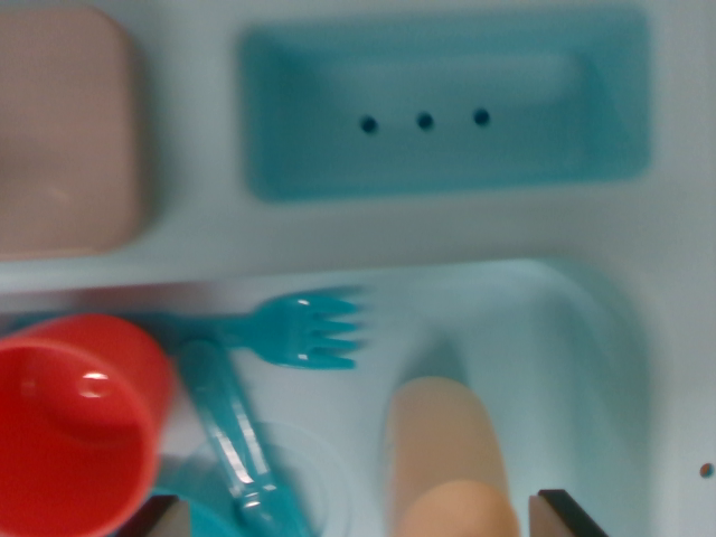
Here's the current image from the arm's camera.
point column 687, row 54 z distance from camera ... 0.150 meters
point column 228, row 474 z distance from camera ... 0.220 meters
point column 661, row 258 z distance from camera ... 0.156 meters
point column 189, row 303 z distance from camera ... 0.210 meters
point column 503, row 376 z distance from camera ... 0.221 meters
point column 180, row 203 z distance from camera ... 0.148 meters
direct distance point column 228, row 474–point column 687, row 54 ... 0.174 meters
real distance point column 180, row 203 to point column 661, row 258 ... 0.108 meters
